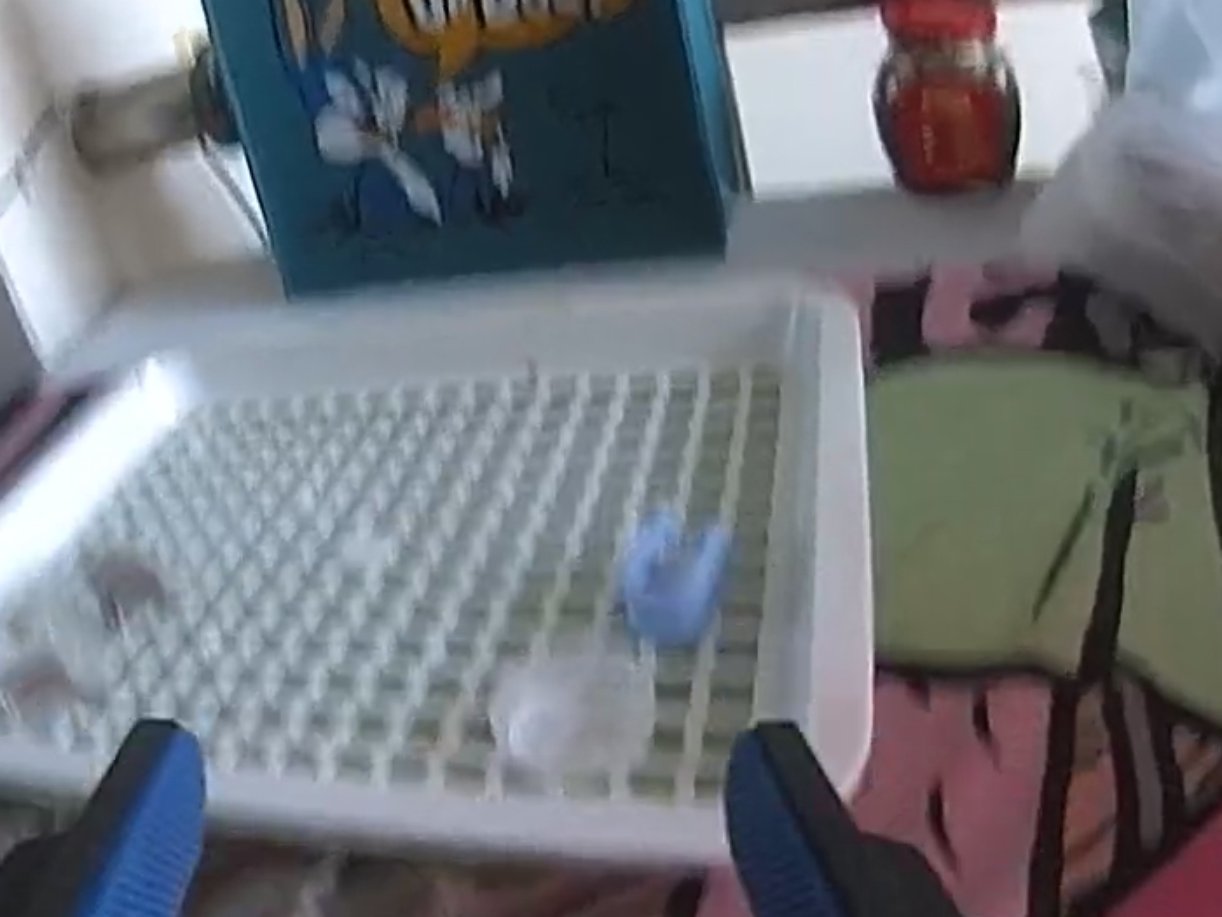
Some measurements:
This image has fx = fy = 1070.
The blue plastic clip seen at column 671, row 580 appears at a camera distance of 10.7 inches.
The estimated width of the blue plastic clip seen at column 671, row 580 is 1.1 inches.
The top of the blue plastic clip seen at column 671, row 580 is 1.1 inches above the table.
